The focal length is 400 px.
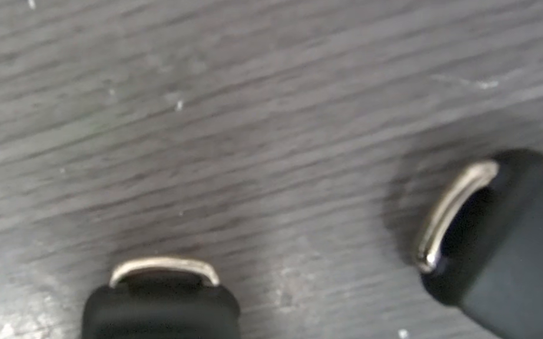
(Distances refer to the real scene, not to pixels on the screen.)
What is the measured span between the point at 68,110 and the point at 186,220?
0.106 ft

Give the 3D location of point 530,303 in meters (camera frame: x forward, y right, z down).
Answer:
(0.086, 0.045, 0.023)

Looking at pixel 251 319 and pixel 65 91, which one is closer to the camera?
pixel 65 91

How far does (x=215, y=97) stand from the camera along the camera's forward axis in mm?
78

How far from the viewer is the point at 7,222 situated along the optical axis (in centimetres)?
7.4

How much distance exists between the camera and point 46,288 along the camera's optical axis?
0.079 m

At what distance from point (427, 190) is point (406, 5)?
3.5 centimetres

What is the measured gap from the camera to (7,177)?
7.2 centimetres

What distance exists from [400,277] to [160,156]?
5.8cm

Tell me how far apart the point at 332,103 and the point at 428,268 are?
3.5cm

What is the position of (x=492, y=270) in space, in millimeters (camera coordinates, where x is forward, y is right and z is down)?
(83, 38, 17)

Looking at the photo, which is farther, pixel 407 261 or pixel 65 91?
pixel 407 261

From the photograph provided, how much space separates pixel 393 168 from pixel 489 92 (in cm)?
2.2

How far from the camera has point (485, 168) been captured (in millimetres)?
87

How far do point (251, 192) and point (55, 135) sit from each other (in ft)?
0.138

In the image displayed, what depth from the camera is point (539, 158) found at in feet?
0.276

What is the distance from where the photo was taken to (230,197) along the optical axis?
84 mm

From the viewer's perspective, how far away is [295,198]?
0.285ft

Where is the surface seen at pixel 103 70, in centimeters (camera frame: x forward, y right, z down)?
(7.2, -3.3, -1.8)

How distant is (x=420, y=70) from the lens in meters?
0.087
